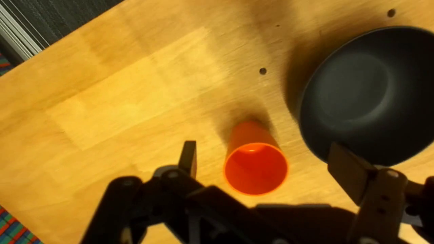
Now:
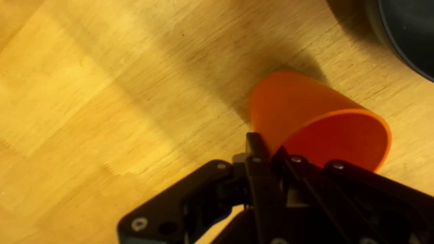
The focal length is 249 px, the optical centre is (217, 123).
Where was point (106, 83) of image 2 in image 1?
[149, 118]
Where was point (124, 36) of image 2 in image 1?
[167, 94]
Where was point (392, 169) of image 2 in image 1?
[310, 194]
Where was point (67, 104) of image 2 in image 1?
[120, 124]
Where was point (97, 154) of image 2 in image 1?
[130, 157]
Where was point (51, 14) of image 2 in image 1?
[126, 75]
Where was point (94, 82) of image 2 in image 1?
[141, 116]
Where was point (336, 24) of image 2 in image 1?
[288, 112]
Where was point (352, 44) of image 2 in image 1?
[295, 124]
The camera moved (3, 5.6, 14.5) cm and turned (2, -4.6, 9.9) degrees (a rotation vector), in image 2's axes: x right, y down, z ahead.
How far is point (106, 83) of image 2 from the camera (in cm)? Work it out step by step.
In image 1: (149, 118)
Lens distortion: small
With the camera's turn undone = (149, 118) rotated by (-2, 4.6, -9.9) degrees = (171, 137)
Shift in x = 171 - 106 = 65 px
Pixels from centre = 171 - 217 = -46 px
Depth = (focal length × move right - pixels from centre × move ahead) / shift = (249 × 3 - (-46) × 14.5) / 65 = (747 - (-667)) / 65 = 1414 / 65 = 21.8 cm
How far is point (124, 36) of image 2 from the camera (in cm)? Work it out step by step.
In image 1: (167, 94)
Lens distortion: small
With the camera's turn undone = (167, 94) rotated by (-2, 4.6, -9.9) degrees = (184, 110)
Shift in y = 110 - 36 = 74 px
Pixels from centre = 110 - 123 = -13 px
Depth = (focal length × move down - pixels from centre × move ahead) / shift = (249 × 5.6 - (-13) × 14.5) / 74 = (1394.4 - (-188.5)) / 74 = 1582.9 / 74 = 21.4 cm
